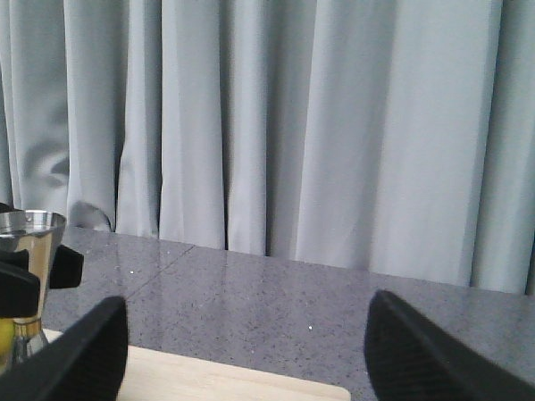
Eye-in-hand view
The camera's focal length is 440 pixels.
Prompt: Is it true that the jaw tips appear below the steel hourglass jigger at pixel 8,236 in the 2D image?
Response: Yes.

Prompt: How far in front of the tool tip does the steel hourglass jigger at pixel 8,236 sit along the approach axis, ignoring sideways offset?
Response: 10.3 cm more.

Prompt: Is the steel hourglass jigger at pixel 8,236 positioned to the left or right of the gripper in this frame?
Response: My answer: left.

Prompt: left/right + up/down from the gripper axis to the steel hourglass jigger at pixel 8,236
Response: Move 12.1 cm left and 2.1 cm down.

